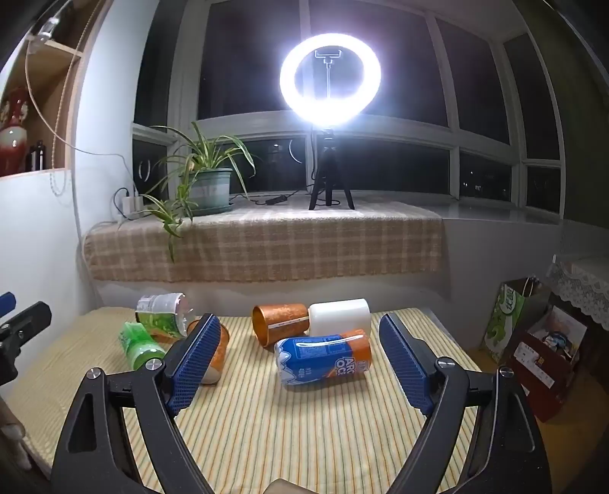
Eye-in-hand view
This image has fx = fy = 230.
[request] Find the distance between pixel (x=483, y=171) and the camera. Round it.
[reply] Depth: 115 cm.
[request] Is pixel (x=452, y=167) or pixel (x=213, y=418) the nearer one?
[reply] The closer one is pixel (x=213, y=418).
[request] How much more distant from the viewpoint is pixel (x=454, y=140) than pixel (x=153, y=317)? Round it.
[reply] 75 cm behind.
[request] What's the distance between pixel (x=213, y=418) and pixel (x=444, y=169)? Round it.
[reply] That's roughly 156 cm.
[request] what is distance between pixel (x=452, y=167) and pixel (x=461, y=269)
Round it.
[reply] Straight line: 101 cm.
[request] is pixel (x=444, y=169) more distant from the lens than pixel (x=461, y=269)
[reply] yep
